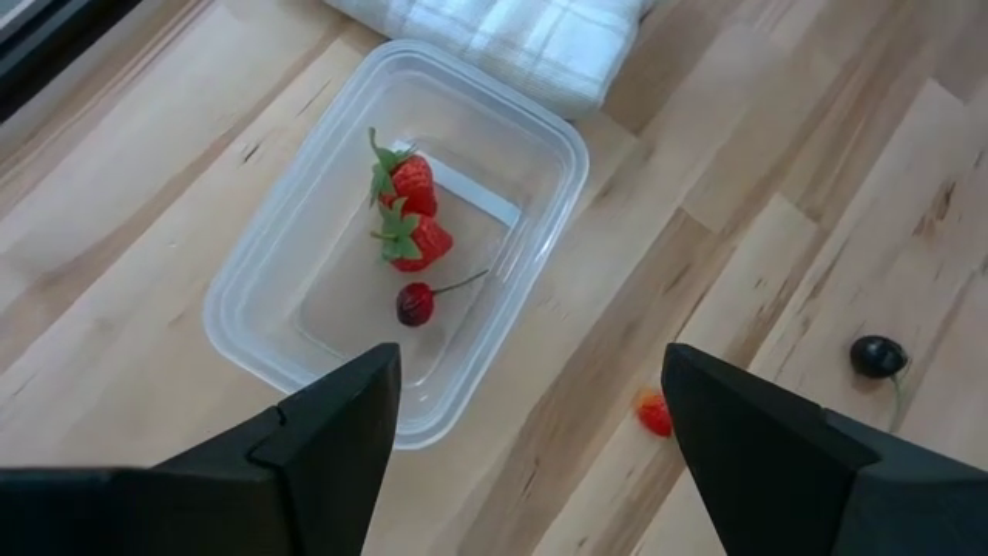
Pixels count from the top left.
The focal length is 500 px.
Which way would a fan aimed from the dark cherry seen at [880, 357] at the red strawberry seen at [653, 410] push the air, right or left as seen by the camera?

Left.

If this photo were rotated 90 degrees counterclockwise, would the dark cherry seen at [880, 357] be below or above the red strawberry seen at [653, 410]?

Above.

